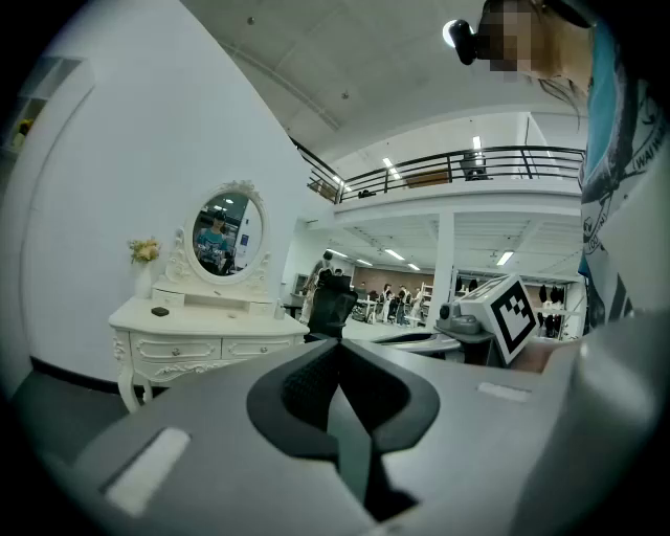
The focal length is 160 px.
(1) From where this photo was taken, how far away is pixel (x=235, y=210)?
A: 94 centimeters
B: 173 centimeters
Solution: A
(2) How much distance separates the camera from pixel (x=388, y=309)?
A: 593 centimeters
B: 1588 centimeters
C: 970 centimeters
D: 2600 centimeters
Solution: A
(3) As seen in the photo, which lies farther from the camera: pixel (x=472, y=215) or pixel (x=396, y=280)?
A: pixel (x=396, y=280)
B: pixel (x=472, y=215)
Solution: A
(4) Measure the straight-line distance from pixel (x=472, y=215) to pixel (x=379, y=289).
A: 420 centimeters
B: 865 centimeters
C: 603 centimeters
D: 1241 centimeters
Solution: A
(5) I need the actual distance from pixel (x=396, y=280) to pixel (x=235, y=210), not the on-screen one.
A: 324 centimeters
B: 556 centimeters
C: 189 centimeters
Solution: B
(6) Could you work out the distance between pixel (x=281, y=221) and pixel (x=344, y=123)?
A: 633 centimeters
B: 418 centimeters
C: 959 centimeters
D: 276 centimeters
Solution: B
